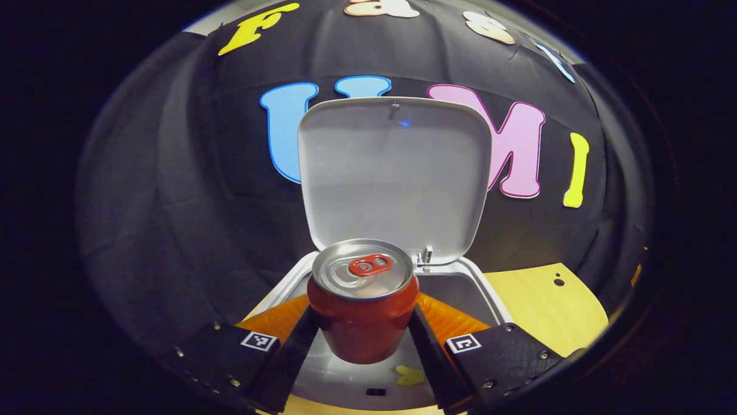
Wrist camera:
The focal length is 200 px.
Q: Depth estimate for the spot at column 352, row 203, please. (Unit: cm)
A: Maybe 20.2 cm.
Q: From the camera, how far is the spot at column 440, row 214, in cm?
A: It's roughly 20.2 cm from the lens.
Q: What depth would a depth sensor at the camera report for the spot at column 413, row 224, in cm?
A: Around 21.0 cm.
Q: How much distance separates the camera from the spot at column 238, row 308, in cm?
A: The depth is 60.2 cm.
Q: Now find how far the spot at column 413, row 224 is from the spot at column 440, row 214. (Unit: cm)
A: Close to 3.2 cm.
Q: Would you say the spot at column 322, row 97 is behind the spot at column 457, row 203, depth-wise, from the camera's view?
A: Yes
